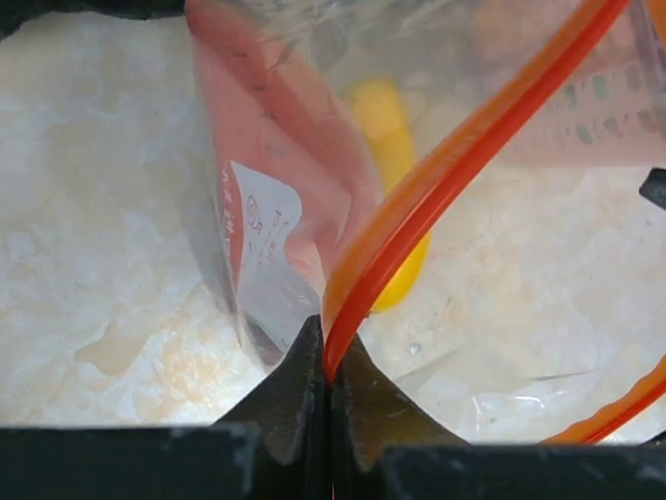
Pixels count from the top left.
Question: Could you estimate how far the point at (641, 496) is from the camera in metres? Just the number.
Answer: 0.031

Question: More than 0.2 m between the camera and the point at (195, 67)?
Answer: yes

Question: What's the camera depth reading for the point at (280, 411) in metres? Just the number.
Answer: 0.086

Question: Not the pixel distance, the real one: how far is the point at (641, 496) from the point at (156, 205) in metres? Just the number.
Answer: 0.329

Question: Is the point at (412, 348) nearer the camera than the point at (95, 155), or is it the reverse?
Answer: point at (95, 155)

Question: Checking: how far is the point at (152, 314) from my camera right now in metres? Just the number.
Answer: 0.335

